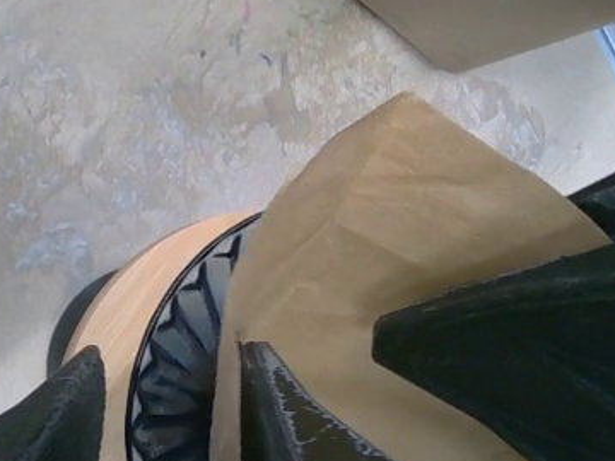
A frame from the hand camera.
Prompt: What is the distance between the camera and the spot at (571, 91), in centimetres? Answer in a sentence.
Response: Along the camera's viewing axis, the spot at (571, 91) is 46.2 centimetres out.

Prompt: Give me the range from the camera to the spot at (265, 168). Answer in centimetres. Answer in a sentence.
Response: The spot at (265, 168) has a depth from the camera of 36.2 centimetres.

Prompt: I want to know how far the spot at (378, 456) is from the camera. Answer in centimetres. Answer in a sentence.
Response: The depth of the spot at (378, 456) is 8.9 centimetres.

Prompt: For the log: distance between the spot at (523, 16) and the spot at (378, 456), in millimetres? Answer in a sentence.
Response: The distance separating the spot at (523, 16) and the spot at (378, 456) is roughly 292 millimetres.

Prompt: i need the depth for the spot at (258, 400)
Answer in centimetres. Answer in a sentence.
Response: Measured from the camera, the spot at (258, 400) is 10.9 centimetres away.

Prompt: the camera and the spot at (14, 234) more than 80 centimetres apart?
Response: No.

